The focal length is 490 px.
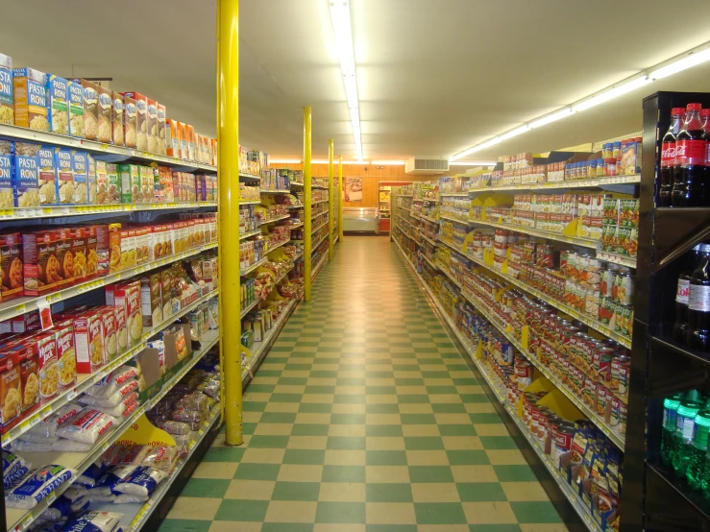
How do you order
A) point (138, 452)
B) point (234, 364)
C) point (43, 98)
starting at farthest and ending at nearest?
point (234, 364), point (138, 452), point (43, 98)

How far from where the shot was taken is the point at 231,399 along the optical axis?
377 centimetres

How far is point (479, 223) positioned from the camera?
5543mm

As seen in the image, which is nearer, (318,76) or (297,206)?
(318,76)

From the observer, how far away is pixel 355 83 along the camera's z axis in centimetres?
790

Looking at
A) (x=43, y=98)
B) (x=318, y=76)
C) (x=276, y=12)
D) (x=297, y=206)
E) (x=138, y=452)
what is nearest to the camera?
(x=43, y=98)

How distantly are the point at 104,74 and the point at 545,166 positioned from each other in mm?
7075

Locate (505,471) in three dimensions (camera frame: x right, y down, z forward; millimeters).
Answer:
(1068, 1459, 3475)

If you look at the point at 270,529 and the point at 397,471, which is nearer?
the point at 270,529

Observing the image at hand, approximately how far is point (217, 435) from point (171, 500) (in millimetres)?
934

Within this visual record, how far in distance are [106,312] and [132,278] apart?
58 cm

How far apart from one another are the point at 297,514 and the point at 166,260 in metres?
1.80

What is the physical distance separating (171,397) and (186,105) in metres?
8.27

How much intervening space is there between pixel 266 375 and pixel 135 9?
157 inches

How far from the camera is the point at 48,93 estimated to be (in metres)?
2.06

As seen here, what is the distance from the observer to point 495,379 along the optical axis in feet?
15.5

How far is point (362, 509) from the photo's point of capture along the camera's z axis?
304cm

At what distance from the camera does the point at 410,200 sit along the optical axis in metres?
15.8

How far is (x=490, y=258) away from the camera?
5.27m

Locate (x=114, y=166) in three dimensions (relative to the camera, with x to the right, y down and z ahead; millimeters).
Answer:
(-1310, -542, 2678)

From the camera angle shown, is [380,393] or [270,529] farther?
[380,393]

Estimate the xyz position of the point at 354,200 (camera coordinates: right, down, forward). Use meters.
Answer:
(-0.05, -3.53, 26.33)

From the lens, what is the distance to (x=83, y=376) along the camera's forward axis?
2.30 m
